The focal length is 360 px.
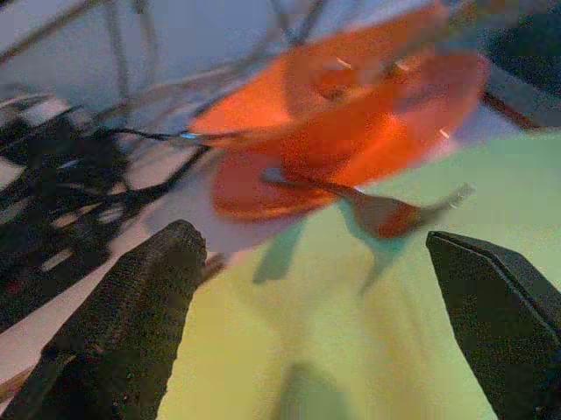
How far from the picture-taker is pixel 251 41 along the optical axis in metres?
0.450

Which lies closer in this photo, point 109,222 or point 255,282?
point 255,282

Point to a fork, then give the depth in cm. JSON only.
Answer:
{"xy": [385, 210], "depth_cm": 18.0}

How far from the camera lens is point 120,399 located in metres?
0.062

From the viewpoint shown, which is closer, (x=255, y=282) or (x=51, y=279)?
(x=255, y=282)

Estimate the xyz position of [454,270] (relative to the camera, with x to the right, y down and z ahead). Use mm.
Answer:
(42, 14, 88)

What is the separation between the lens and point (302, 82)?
0.346 metres

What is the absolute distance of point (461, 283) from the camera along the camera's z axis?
85 mm

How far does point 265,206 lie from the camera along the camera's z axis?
0.250 metres

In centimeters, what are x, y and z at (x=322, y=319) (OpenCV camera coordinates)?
(1.8, 5.1, 16.9)

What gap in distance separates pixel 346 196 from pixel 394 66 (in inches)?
2.90

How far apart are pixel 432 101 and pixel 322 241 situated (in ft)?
0.496

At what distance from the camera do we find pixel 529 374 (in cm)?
6.3

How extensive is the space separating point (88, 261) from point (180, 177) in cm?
12.6

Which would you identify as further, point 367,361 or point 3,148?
point 3,148

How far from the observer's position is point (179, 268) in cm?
8.6

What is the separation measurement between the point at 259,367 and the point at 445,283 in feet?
0.334

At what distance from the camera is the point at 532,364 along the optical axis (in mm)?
62
